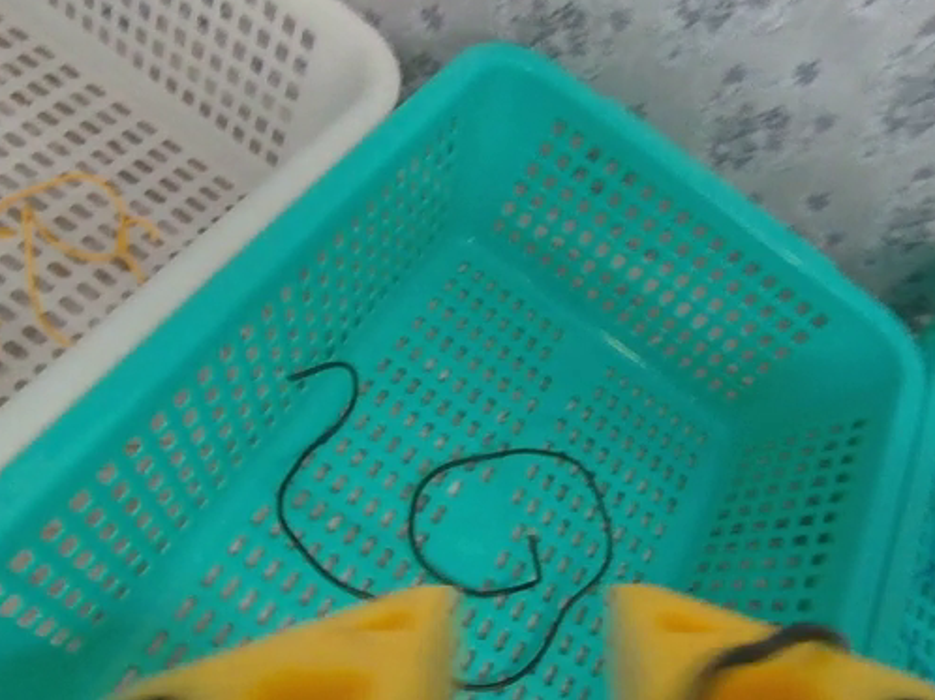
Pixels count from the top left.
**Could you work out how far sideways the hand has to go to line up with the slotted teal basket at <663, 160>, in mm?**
Right: 62 mm.

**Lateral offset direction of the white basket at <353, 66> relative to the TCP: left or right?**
Left.

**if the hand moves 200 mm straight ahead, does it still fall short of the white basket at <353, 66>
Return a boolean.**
True

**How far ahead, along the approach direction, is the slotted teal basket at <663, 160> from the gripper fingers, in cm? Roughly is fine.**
Roughly 28 cm.

